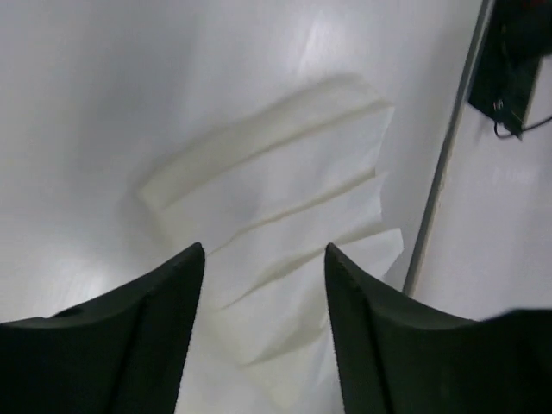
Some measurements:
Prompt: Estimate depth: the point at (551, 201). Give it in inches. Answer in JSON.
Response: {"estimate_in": 20.2}

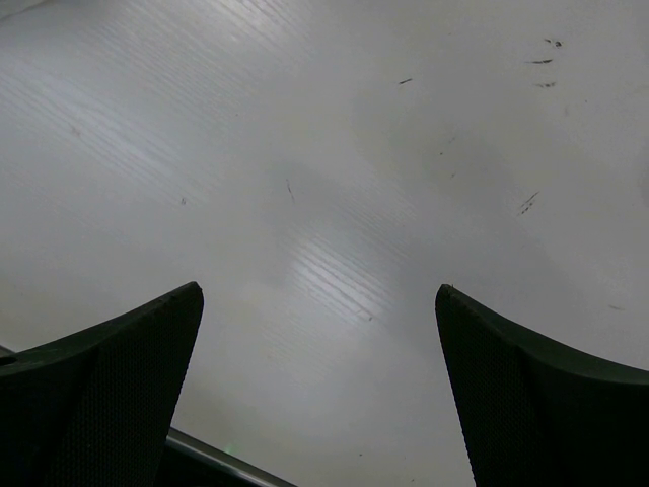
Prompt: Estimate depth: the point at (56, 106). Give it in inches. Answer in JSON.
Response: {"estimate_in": 9.4}

